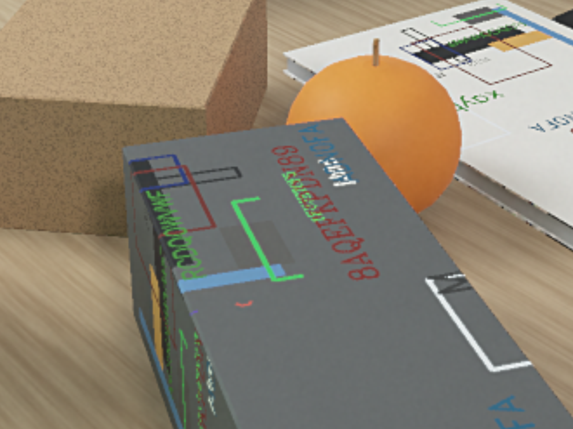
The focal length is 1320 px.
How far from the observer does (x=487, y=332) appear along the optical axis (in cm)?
33.3

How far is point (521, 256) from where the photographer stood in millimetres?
488

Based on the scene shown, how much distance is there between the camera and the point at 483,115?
22.30 inches

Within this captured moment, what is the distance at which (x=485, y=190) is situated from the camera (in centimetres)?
52.6

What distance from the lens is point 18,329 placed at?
0.448 m

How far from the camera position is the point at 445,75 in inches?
23.71

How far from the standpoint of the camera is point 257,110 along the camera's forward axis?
590mm

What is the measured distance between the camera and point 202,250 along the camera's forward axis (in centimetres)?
36.7

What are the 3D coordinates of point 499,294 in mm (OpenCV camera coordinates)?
(75, 28, 466)

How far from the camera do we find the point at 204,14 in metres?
0.542
